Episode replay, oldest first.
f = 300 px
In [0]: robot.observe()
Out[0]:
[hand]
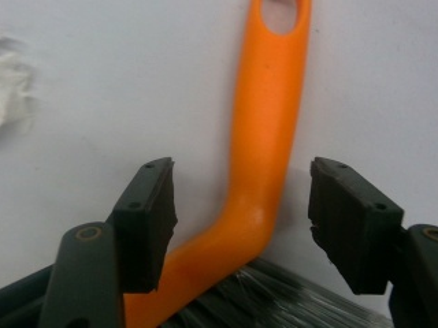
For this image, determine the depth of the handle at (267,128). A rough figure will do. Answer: 102 millimetres
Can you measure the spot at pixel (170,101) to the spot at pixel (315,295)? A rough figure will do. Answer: 95 millimetres
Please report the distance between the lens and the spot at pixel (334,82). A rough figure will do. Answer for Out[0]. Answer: 119 millimetres
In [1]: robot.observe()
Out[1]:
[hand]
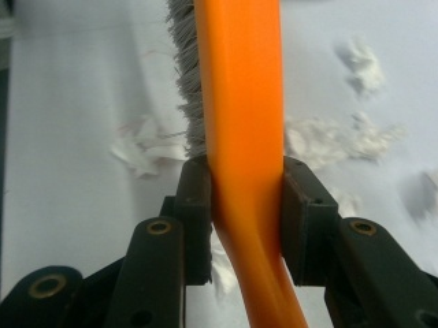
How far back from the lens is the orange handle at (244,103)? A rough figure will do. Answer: 85 millimetres
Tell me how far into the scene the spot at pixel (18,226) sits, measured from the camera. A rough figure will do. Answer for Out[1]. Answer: 197 millimetres
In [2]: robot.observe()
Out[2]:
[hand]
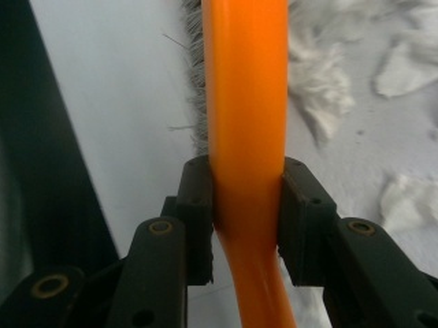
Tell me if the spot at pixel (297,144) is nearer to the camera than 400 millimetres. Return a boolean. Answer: true
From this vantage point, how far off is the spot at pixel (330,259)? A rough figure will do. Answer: 75 millimetres
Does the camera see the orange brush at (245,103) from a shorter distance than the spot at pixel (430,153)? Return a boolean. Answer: true
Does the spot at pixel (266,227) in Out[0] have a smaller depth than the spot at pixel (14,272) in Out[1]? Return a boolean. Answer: true
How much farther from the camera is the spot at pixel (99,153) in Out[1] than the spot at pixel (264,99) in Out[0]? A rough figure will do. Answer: 122 millimetres
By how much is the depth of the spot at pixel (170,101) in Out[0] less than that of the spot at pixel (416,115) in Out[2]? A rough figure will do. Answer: 31 millimetres
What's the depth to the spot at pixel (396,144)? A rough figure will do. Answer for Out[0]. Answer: 118 millimetres
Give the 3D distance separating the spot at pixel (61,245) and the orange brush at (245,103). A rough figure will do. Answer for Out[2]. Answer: 250 millimetres
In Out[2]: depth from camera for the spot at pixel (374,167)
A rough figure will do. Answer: 152 millimetres
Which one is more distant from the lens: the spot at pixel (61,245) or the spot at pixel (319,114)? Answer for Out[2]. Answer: the spot at pixel (61,245)
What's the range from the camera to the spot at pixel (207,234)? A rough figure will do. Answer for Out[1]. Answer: 77 millimetres
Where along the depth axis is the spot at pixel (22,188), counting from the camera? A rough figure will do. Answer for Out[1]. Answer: 208 millimetres
